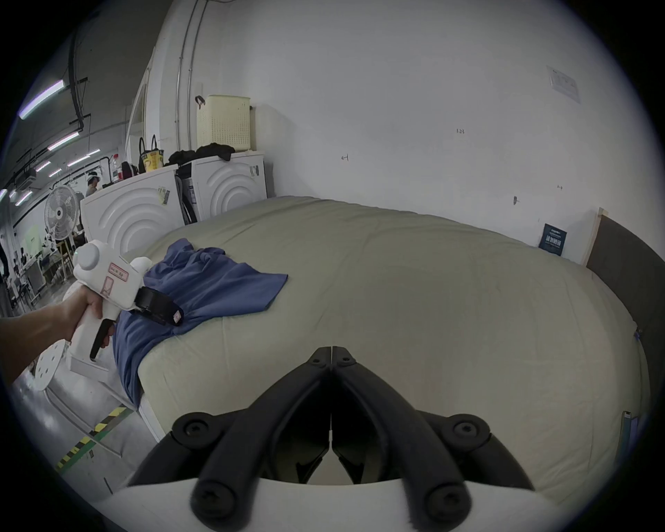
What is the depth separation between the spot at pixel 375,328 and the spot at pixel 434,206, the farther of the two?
The gap is 64.9cm.
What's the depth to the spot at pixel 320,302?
Its depth is about 36.0cm.
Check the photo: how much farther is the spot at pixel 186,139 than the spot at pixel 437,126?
52.9cm farther.
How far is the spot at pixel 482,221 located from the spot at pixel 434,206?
roughly 28.2cm
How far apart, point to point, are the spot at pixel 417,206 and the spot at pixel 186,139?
About 208.8cm, straight-line.
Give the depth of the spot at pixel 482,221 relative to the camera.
That's 83.3cm.
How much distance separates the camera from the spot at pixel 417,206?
Approximately 100.2cm.
